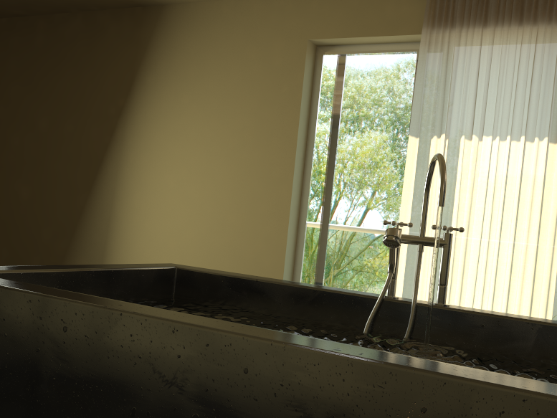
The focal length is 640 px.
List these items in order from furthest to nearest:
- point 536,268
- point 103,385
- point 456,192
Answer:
point 456,192 → point 536,268 → point 103,385

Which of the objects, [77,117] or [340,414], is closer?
[340,414]

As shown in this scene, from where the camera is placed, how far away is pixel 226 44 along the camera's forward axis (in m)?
5.03

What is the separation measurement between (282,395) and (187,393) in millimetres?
198

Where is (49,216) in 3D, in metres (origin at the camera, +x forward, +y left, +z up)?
(5.81, 2.09, -0.07)

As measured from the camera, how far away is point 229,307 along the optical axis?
2259mm

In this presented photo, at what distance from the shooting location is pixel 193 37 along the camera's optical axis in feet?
17.0

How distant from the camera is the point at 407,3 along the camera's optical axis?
14.3 feet

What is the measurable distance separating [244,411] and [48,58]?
18.1 feet

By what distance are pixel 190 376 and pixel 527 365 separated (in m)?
1.01

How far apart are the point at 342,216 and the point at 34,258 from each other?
3.00 metres

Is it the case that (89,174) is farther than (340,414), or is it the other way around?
(89,174)

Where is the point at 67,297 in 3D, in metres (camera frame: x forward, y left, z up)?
(1.35, 0.45, -0.19)

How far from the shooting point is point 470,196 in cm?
405

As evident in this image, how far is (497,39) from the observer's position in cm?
404

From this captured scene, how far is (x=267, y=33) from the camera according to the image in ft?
16.0

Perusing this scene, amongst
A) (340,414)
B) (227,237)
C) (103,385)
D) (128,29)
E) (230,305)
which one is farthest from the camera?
(128,29)

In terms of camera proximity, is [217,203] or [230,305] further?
[217,203]

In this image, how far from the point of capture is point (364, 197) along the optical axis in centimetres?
459

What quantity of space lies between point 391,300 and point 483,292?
7.14 feet

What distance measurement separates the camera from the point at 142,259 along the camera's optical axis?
5.28m

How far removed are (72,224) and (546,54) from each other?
404 centimetres

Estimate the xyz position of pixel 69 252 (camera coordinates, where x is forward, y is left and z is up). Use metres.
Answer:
(5.66, 1.86, -0.38)
